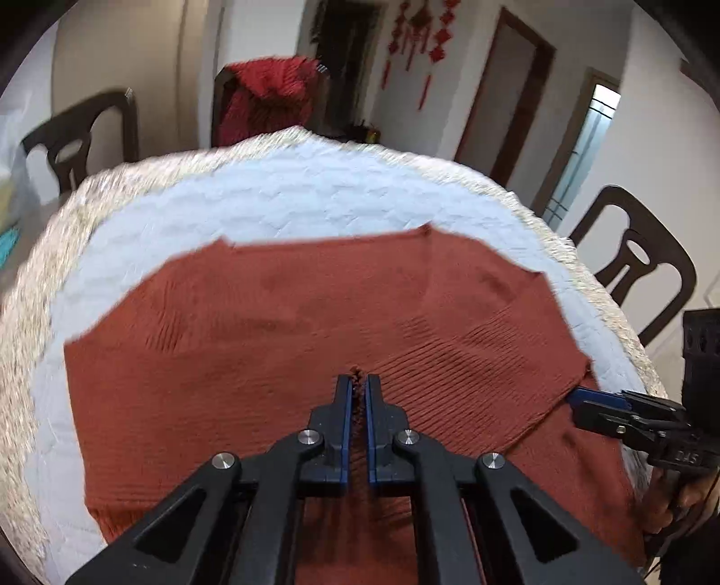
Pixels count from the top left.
How far back from the lens is pixel (374,347)? It's 0.159 m away.
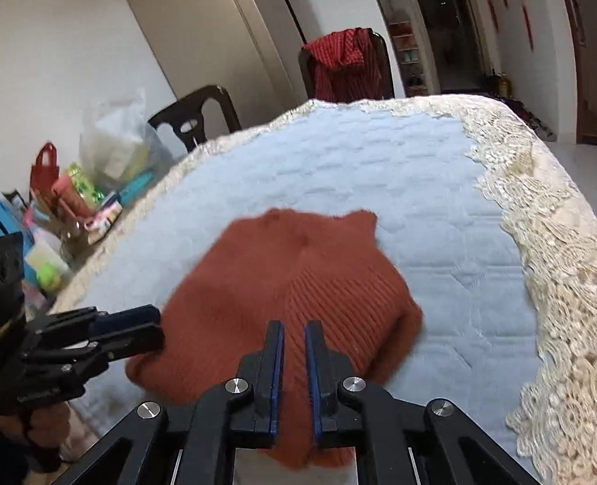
How far back from the lens is pixel (231,164)? It's 0.536 m away.
